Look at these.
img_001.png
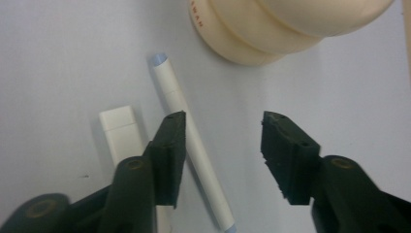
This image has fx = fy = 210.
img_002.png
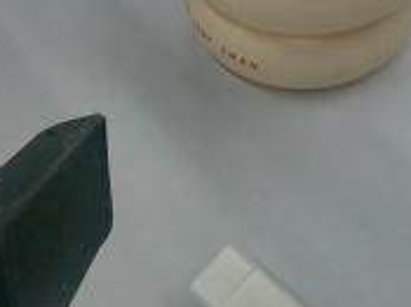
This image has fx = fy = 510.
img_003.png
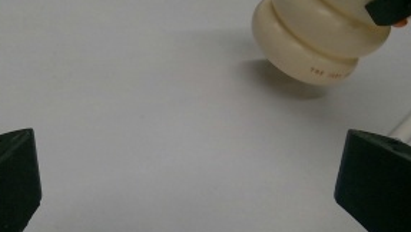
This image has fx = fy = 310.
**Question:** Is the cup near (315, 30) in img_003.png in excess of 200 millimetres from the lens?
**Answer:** yep

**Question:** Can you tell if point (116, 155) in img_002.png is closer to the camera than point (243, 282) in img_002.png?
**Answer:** nope

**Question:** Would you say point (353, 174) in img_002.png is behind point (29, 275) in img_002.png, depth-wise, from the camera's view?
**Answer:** yep

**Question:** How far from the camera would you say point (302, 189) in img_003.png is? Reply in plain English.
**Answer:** About 233 millimetres from the camera.

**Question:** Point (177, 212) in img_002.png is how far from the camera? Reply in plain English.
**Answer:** About 193 millimetres from the camera.

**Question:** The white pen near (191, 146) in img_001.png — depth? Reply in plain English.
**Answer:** Close to 155 millimetres.

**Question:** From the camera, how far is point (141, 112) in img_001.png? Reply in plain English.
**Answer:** That's 151 millimetres.

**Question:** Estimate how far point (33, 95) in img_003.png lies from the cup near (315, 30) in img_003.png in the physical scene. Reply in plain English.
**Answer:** I'd say 215 millimetres.

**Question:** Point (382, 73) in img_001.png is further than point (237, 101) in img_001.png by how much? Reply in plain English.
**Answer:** 71 millimetres farther.

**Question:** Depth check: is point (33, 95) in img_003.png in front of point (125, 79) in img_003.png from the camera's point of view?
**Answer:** yep

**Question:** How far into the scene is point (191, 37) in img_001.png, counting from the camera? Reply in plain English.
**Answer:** That's 166 millimetres.

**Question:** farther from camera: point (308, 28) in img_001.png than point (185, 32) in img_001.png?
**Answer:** nope

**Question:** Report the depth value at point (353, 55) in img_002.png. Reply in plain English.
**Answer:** Point (353, 55) in img_002.png sits about 190 millimetres away.

